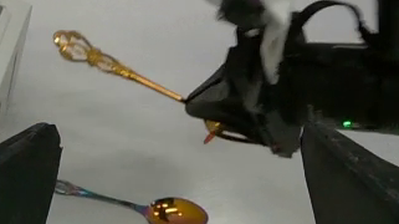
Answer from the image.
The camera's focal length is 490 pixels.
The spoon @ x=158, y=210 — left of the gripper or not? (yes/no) Yes
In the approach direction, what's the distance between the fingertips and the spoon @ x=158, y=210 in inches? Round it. 4 inches
